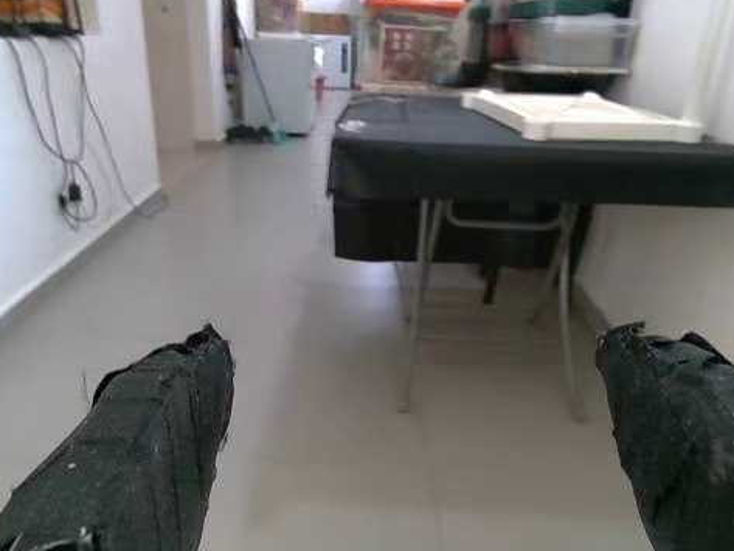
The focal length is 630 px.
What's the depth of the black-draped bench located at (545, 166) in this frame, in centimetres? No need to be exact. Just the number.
115
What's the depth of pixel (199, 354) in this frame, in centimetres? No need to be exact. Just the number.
9
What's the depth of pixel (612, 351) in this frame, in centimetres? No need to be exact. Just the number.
10
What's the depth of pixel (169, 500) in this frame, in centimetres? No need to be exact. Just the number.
7
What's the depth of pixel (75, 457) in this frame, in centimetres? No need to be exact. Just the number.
7
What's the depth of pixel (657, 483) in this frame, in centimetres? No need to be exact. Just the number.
8
